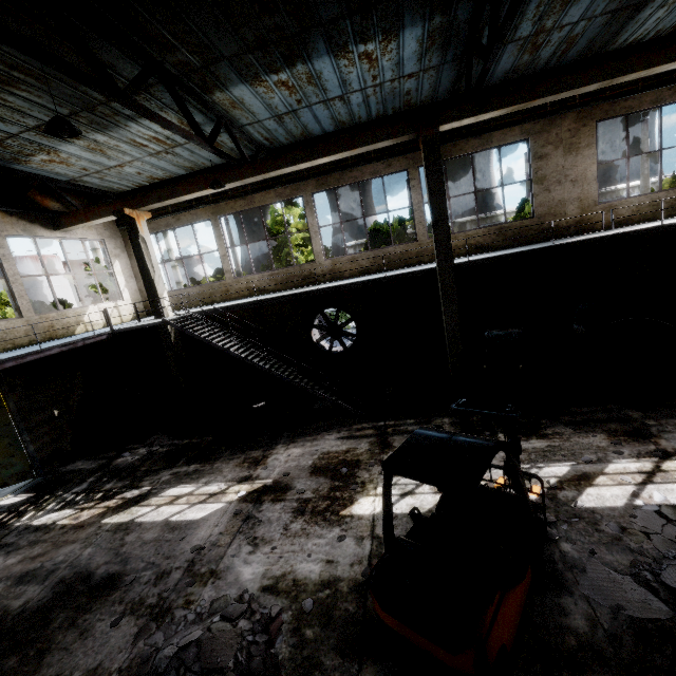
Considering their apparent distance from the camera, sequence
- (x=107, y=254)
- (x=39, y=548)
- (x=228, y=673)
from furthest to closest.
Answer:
1. (x=107, y=254)
2. (x=39, y=548)
3. (x=228, y=673)

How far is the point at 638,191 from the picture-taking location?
155ft

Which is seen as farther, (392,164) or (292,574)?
(392,164)

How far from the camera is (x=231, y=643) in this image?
4250mm

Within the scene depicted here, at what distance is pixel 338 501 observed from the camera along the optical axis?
6973 millimetres

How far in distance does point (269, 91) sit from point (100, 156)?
20.5ft

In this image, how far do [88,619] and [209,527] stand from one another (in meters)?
2.14

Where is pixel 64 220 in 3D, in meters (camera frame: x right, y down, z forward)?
(-9.67, -4.17, 11.98)

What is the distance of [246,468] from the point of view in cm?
890

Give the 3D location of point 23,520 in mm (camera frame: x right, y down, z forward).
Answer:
(-7946, 4607, 8547)

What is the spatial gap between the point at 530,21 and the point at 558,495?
35.9 ft

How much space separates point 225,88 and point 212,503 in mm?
10256

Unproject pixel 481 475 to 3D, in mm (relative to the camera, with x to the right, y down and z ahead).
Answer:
(1479, 1424, 3492)

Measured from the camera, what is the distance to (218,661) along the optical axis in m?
4.03

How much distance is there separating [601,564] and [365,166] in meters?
12.7

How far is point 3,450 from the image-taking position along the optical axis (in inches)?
408

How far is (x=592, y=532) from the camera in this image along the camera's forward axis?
517cm

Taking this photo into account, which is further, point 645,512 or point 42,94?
point 42,94

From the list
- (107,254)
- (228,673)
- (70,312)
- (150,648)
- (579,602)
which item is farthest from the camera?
(107,254)

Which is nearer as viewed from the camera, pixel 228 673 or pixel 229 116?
pixel 228 673

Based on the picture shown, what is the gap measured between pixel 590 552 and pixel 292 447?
267 inches

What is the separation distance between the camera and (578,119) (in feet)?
36.5

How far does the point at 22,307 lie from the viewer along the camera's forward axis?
10.8 meters
